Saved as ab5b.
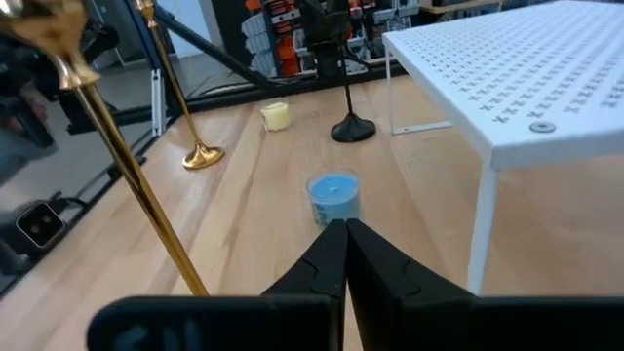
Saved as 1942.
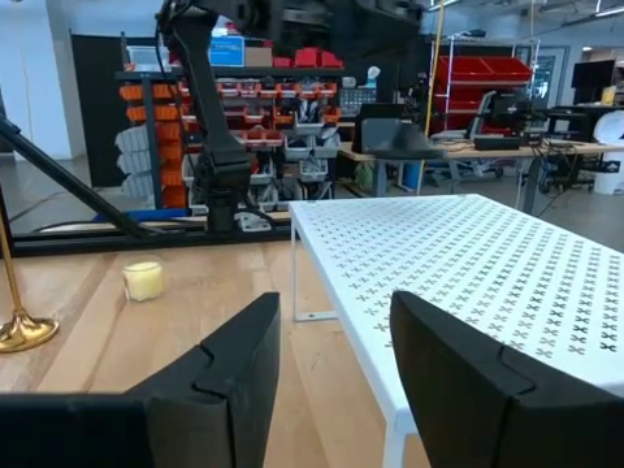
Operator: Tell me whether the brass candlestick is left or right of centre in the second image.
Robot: Left.
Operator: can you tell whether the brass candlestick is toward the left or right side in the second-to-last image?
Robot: Left.
